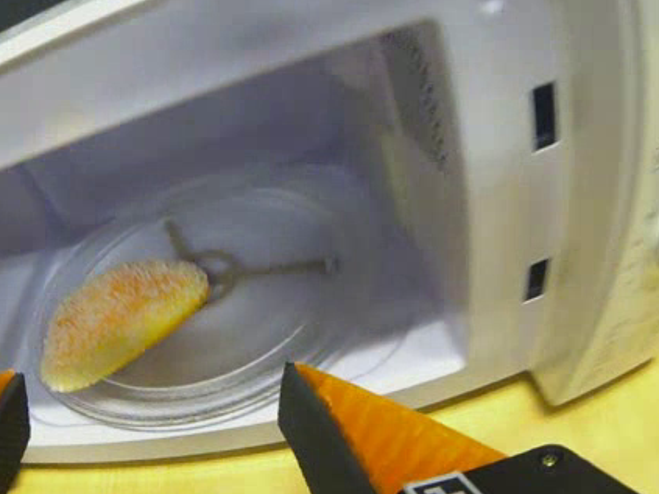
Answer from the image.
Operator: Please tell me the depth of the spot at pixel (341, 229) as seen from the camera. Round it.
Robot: 32 centimetres
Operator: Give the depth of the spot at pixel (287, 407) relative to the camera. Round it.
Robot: 15 centimetres
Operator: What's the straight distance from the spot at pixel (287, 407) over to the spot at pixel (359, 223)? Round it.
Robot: 19 centimetres
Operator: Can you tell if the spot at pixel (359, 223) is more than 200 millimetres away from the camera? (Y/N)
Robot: Y
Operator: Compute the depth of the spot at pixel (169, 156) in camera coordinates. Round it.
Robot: 40 centimetres
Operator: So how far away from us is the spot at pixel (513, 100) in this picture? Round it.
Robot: 14 centimetres
